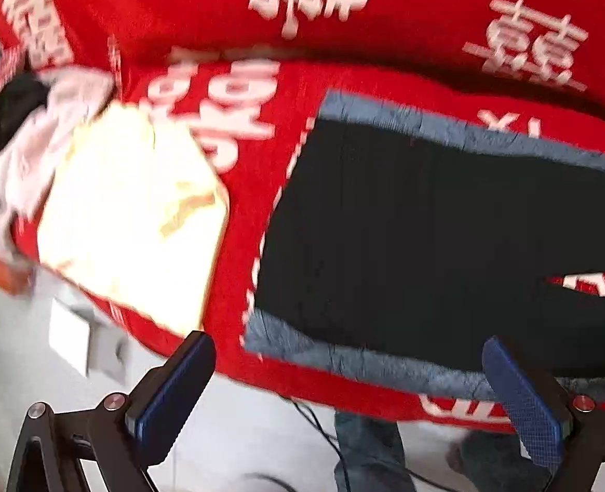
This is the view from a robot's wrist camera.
nearer item, the spot at column 106, row 237 vs the spot at column 495, row 306	spot at column 495, row 306
depth of the spot at column 434, row 453 (centimetres)	68.3
lens-to-spot at column 280, row 31 distance (centimetres)	43.7
